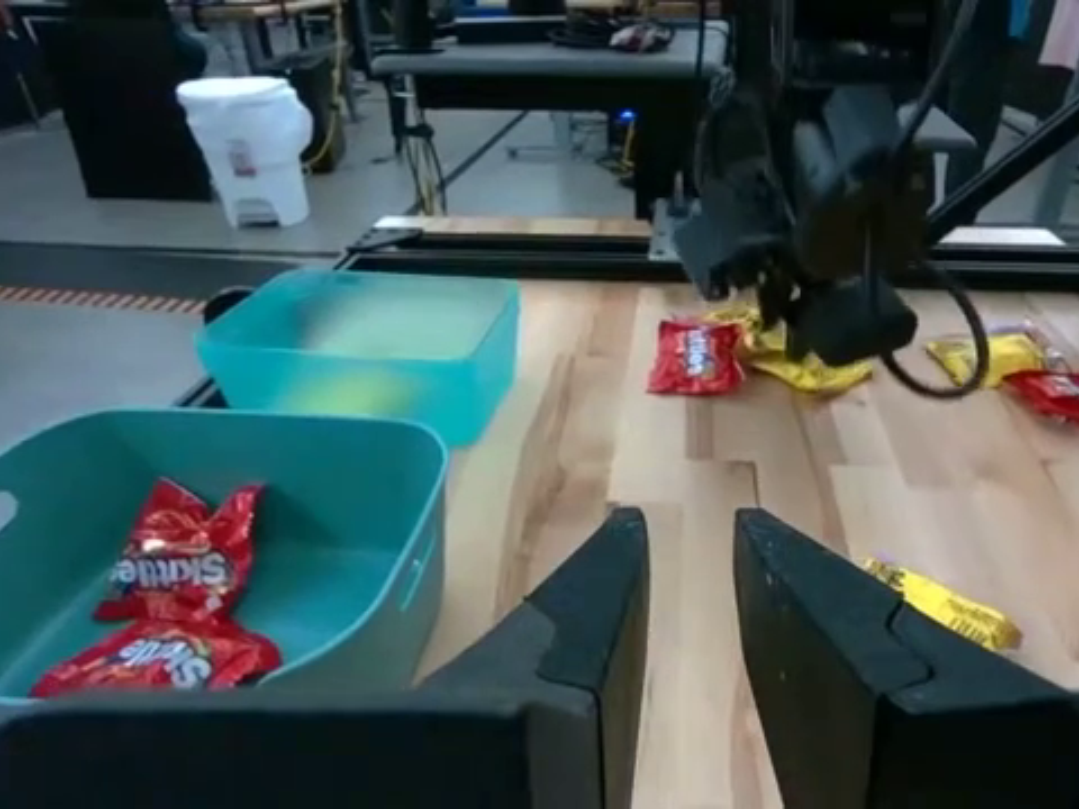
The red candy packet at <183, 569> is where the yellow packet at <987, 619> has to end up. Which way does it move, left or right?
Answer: left
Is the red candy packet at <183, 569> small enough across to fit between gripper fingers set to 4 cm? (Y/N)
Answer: N
